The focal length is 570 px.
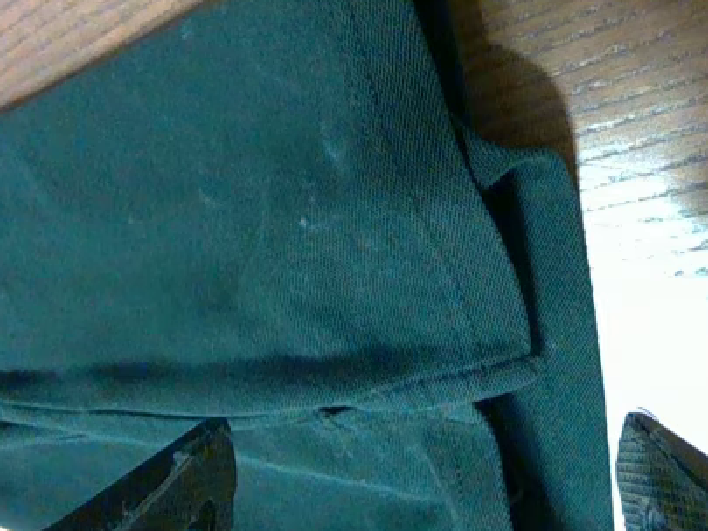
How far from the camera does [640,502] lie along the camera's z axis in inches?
3.24

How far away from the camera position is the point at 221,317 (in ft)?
0.649

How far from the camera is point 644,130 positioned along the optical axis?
0.115 m

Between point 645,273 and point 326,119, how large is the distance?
0.089 m

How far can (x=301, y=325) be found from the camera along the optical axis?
0.175m

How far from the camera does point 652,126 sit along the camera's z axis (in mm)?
114

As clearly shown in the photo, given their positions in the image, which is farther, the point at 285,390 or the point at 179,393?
the point at 179,393

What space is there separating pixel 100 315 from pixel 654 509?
219 millimetres

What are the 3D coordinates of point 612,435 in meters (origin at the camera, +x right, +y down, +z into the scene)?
(0.070, 0.046, 0.147)

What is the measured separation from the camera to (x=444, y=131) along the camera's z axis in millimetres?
128

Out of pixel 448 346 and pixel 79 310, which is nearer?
pixel 448 346

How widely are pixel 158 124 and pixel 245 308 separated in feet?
0.212

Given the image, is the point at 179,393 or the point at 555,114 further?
the point at 179,393

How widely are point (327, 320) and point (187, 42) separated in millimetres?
90

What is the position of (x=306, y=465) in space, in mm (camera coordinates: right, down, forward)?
(-15, 69, 199)

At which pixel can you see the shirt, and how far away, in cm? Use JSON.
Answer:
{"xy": [182, 220], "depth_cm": 19.8}

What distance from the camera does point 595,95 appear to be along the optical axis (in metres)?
0.118

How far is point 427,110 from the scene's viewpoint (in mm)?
130
